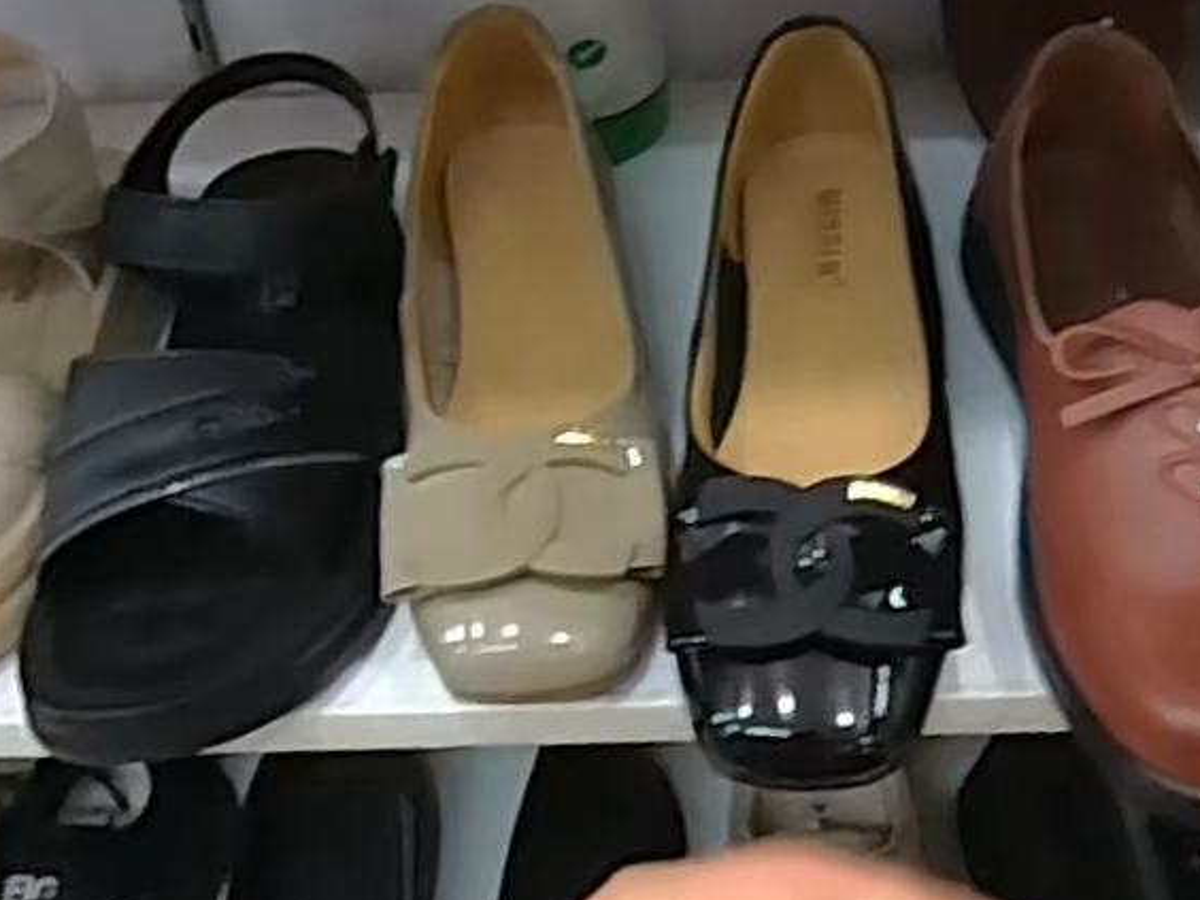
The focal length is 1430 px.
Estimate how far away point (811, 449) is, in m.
0.369
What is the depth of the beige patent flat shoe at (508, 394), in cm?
41.9
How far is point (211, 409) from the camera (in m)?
0.377
